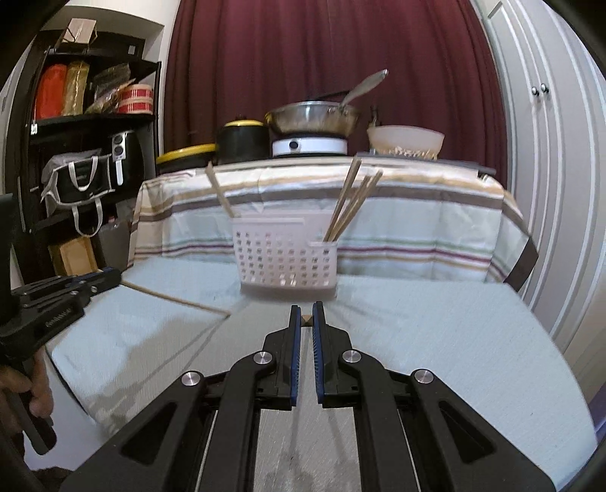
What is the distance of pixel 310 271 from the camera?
393mm

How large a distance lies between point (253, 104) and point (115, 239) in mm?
942

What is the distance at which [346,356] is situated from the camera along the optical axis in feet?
0.26

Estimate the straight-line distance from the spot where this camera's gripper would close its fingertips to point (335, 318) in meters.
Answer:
0.24

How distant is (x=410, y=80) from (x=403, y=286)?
971 mm

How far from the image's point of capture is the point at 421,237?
1.656ft

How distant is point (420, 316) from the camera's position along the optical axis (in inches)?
13.33

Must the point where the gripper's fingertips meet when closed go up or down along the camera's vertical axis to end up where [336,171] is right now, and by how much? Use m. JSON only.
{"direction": "up", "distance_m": 0.242}

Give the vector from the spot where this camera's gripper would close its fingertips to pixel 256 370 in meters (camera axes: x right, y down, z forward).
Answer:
(-0.018, 0.003, -0.058)

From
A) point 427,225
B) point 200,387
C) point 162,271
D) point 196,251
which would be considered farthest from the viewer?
point 196,251

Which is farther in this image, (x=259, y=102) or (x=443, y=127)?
(x=259, y=102)

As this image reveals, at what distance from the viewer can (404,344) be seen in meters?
0.28

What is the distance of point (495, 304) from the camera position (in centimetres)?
33.0

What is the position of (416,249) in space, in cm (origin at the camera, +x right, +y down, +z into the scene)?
(26.9, -1.4, 51.7)

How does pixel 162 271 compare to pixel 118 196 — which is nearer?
pixel 162 271

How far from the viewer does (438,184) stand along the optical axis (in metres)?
0.45

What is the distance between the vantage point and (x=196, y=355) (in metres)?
0.28

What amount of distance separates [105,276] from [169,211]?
2.088ft

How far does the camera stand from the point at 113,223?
764mm

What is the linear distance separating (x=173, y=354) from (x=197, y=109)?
128.8 cm

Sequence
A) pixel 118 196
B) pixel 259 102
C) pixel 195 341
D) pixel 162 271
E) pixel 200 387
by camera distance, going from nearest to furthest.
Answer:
1. pixel 200 387
2. pixel 195 341
3. pixel 162 271
4. pixel 118 196
5. pixel 259 102

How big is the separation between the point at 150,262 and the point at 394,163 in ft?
2.46

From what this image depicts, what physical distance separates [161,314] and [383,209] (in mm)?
516

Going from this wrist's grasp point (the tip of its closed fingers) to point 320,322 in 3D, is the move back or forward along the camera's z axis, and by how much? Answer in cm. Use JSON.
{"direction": "back", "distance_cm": 2.5}

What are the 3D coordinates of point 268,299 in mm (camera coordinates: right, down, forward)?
(-66, 80, 410)

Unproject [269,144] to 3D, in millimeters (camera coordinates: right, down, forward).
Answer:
(-138, -428, 820)

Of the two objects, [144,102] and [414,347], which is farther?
[144,102]
